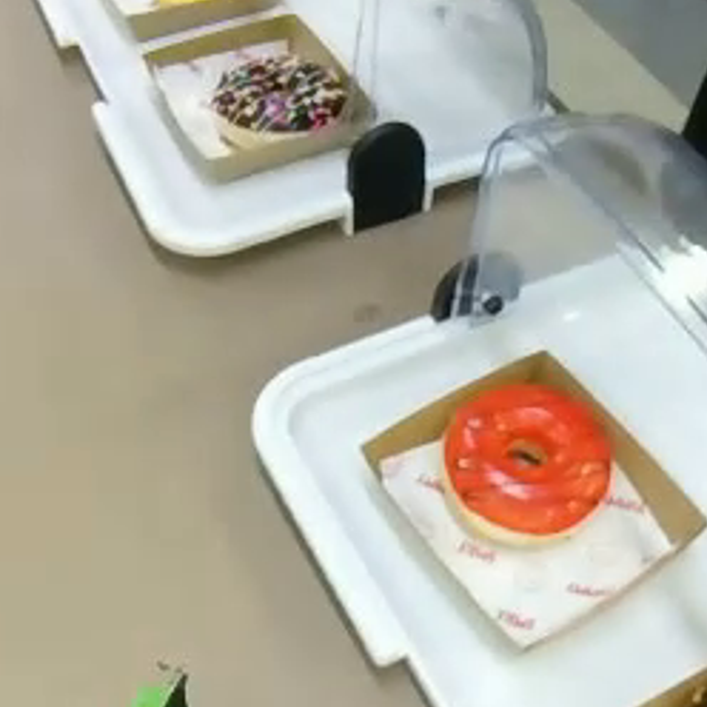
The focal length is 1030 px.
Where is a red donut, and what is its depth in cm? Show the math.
Location: (528, 457)
Opposite edges: (446, 463), (611, 463)
Size in the image = 611 − 446 = 165 px
Physical size ≈ 8.7 cm
Distance from the camera = focal length × physical size / size in the image = 1030 × 8.7 / 165 = 54.3 cm
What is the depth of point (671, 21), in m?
2.516
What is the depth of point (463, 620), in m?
0.512
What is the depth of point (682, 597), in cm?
53.2
